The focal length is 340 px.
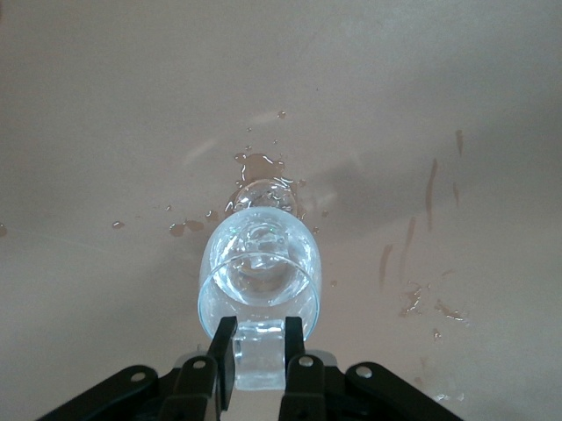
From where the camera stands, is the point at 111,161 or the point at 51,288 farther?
the point at 51,288

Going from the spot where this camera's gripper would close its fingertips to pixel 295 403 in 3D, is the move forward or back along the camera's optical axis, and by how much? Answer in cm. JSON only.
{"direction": "back", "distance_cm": 7.4}

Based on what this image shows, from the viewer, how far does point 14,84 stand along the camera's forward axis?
32.7 centimetres

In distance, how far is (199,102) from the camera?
335mm

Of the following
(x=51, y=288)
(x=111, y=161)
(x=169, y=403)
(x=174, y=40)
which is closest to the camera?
(x=169, y=403)

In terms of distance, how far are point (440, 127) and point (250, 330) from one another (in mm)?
295

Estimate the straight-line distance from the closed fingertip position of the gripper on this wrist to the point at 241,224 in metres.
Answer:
0.068

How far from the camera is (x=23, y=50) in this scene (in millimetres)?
319

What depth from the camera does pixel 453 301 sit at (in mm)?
400

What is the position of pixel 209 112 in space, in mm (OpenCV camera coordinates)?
(-73, -99, 338)

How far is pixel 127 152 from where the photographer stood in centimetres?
34.7

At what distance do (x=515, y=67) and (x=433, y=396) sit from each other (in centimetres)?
40.0

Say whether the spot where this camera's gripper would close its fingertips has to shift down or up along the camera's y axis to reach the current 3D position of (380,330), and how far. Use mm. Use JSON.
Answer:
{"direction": "down", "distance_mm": 83}

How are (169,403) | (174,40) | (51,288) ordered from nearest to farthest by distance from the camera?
(169,403) → (174,40) → (51,288)

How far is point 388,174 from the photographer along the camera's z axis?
1.173 ft

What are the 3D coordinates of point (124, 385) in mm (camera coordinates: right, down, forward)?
(-49, 53, 103)

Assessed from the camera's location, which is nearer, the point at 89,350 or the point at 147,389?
the point at 147,389

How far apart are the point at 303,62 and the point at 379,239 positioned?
201 mm

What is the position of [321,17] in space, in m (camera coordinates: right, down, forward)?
(0.036, -0.182, 0.316)

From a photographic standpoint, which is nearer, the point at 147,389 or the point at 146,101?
the point at 147,389

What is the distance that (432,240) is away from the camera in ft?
1.243

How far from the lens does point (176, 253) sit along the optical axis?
1.238 feet

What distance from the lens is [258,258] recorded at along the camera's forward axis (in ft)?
0.618

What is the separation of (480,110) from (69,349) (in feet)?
1.760

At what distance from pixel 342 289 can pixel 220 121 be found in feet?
0.754

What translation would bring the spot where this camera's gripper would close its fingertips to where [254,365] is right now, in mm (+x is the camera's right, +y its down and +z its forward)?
(-2, 10, -11)
